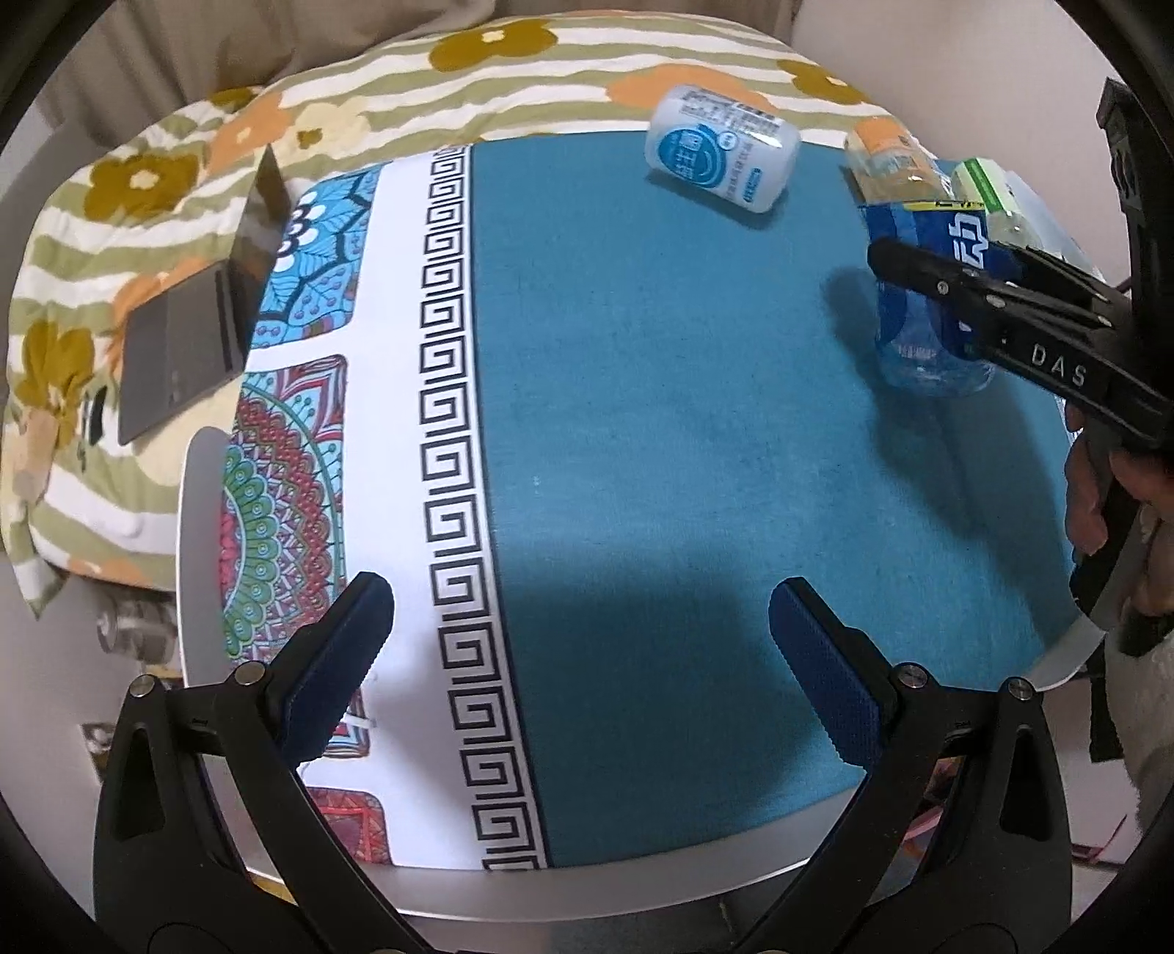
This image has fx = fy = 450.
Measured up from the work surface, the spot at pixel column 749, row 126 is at 6 centimetres.
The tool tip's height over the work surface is 3 centimetres.
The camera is 17 centimetres above the work surface.
